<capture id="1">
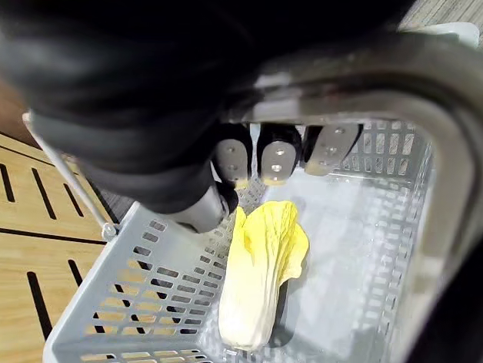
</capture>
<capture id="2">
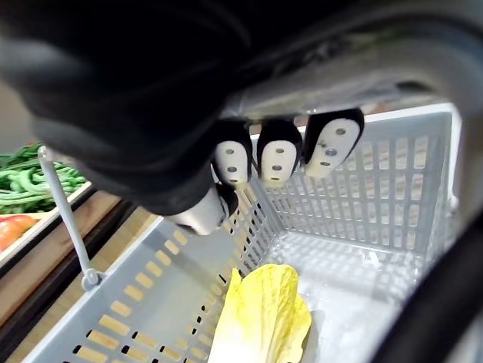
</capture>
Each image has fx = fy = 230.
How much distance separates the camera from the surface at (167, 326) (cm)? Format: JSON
{"estimate_cm": 22.3}
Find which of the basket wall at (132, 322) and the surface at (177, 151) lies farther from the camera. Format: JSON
{"estimate": "basket wall at (132, 322)"}
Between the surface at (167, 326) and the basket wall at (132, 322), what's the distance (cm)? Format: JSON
{"estimate_cm": 4.0}
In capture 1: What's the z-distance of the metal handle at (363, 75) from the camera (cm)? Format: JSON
{"estimate_cm": 5.0}
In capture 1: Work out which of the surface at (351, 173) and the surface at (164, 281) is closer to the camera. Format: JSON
{"estimate": "surface at (164, 281)"}
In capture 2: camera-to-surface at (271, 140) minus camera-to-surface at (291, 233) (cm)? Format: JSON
{"estimate_cm": -29.6}
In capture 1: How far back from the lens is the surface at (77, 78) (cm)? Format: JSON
{"estimate_cm": 4.4}
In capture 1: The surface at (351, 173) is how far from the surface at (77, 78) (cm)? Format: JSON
{"estimate_cm": 34.3}
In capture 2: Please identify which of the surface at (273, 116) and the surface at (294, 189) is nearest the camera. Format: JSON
{"estimate": "surface at (273, 116)"}
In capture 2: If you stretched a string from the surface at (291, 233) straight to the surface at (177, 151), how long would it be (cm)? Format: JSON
{"estimate_cm": 35.2}
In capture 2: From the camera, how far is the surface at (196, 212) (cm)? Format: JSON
{"estimate_cm": 8.6}
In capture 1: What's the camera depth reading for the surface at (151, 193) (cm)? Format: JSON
{"estimate_cm": 7.1}
